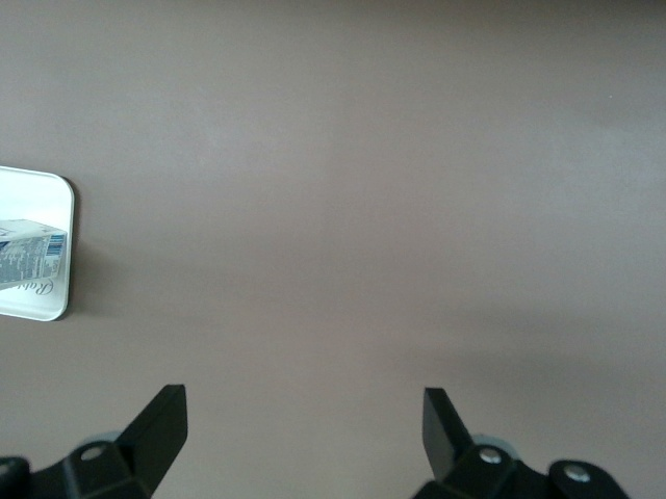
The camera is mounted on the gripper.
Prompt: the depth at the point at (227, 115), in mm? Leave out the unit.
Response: 556

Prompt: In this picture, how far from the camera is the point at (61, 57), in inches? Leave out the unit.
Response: 22.1

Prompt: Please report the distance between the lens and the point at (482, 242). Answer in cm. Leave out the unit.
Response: 55.4

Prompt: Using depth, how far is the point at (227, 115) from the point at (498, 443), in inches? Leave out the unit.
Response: 24.1

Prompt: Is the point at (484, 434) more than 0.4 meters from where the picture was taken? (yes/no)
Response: yes

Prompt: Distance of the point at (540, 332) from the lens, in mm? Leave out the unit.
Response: 564

